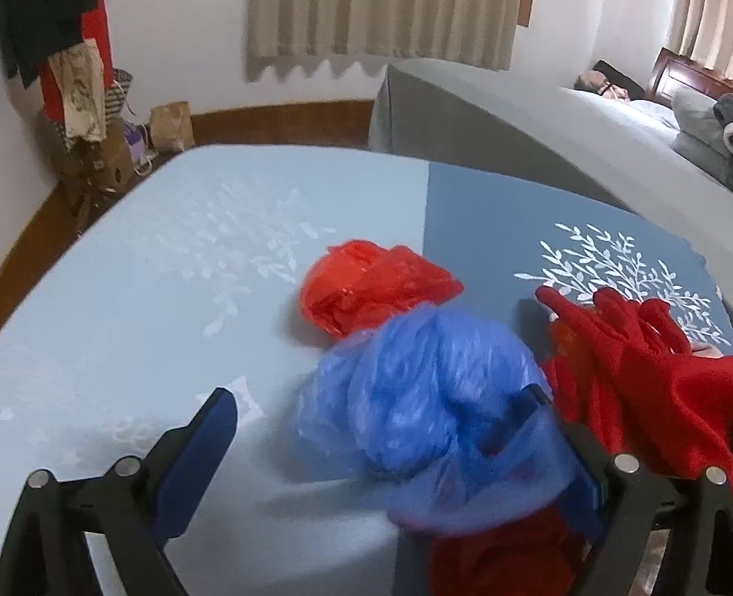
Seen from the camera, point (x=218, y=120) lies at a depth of 162 cm.
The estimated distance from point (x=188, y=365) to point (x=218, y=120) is 188 cm.
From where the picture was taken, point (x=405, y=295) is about 15 cm away.
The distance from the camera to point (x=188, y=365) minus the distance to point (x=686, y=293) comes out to -7 cm.
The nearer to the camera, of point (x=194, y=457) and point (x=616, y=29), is point (x=194, y=457).
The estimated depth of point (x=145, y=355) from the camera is 16 cm.
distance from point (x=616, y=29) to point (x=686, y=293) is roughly 301 cm
